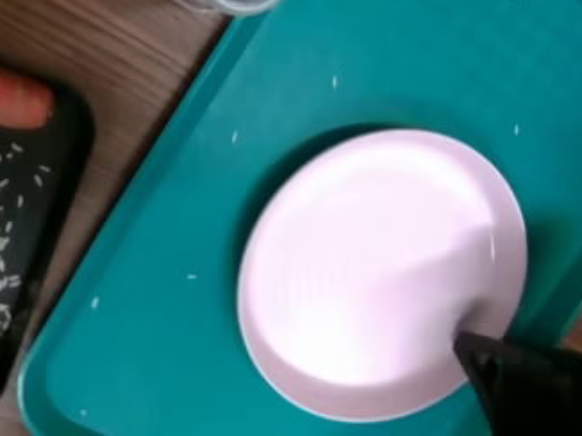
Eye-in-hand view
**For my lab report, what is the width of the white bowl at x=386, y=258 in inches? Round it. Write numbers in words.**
Seven inches

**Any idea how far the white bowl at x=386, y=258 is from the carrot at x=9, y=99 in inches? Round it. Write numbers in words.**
Nine inches

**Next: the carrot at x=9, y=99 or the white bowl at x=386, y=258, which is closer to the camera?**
The carrot

